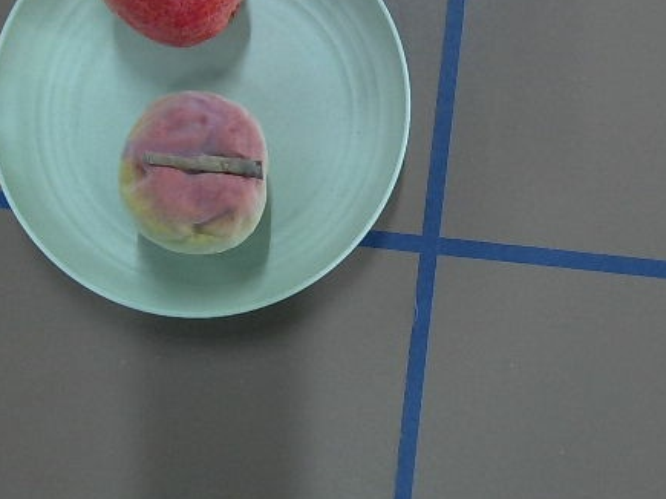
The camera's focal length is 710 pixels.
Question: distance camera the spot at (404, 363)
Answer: 40.6 cm

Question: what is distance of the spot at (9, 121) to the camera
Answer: 39.7 cm

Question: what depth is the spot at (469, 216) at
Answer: 40.7 cm

